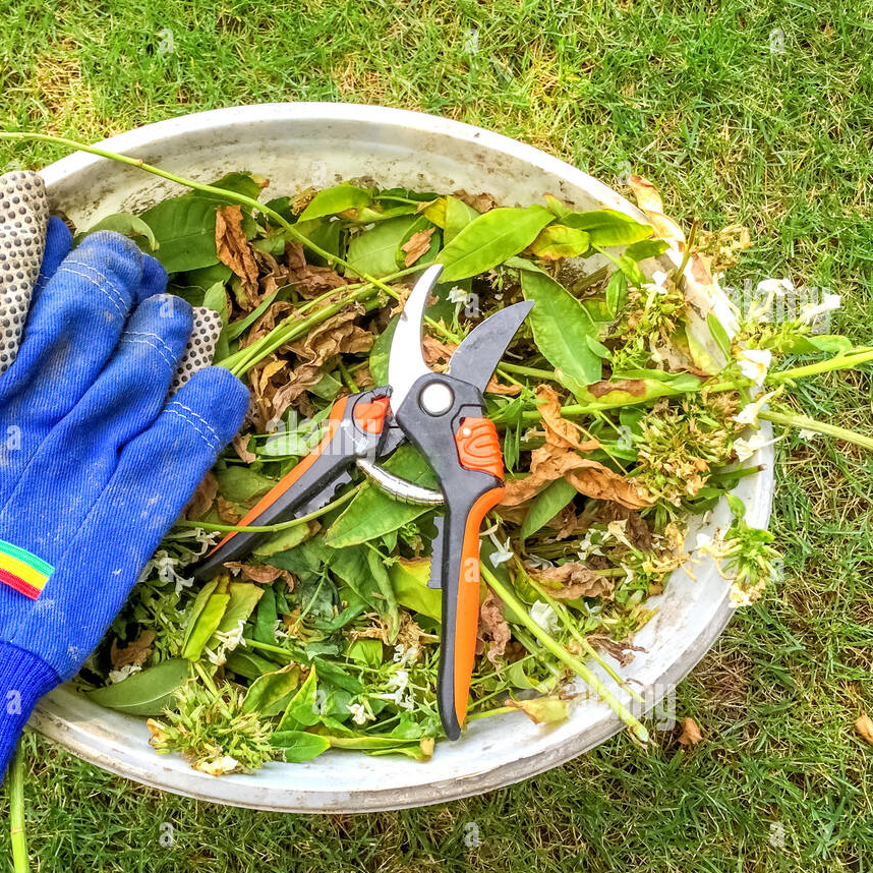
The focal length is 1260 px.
How far from the camera would you say the white metal bowl at 417,167 is? Give it in metres. Return JSON.
=> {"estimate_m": 0.611}
How far from the camera would you say the blue gardening glove at 4,548 is? Give it in metres. Return JSON.
=> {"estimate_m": 0.552}
How far from the camera would you say the pruning shears at 447,454 is? Give it in metres. Return JSON.
=> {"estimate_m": 0.556}
How far from the camera would you say point 870,772 is? Give it in metres. Return JSON.
=> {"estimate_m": 0.753}
How far from the camera would you say point 833,78 is? Give it in metres. Return JSON.
=> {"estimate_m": 0.789}
How far from the camera would you say point 6,445 is? Give it in metres. Return JSON.
=> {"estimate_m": 0.561}
How far does the camera sit from point 381,8? Give it in metres. Return JSON.
=> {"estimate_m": 0.779}
Checking: how far is the blue gardening glove at 4,548 from the white metal bowl at 417,167? Give it in metres. Return JSON.
=> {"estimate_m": 0.267}
